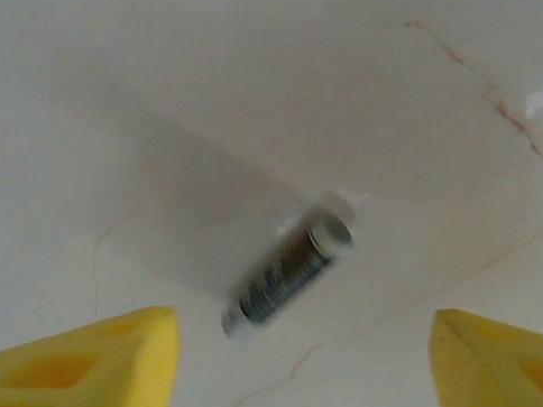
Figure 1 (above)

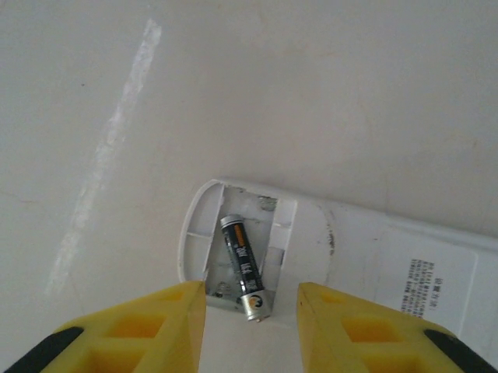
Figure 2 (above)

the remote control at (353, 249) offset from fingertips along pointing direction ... 3 cm.
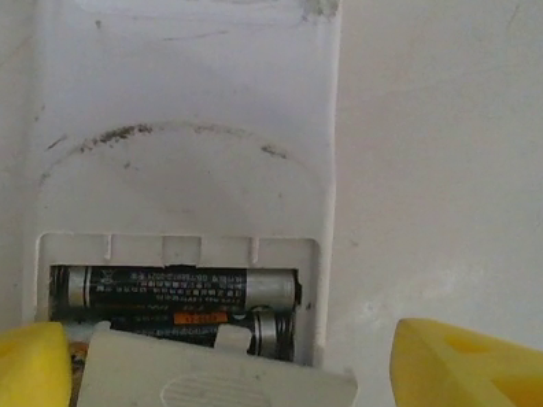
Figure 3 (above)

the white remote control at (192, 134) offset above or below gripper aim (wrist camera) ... Up: 3 cm.
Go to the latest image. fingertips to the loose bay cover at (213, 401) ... 1 cm.
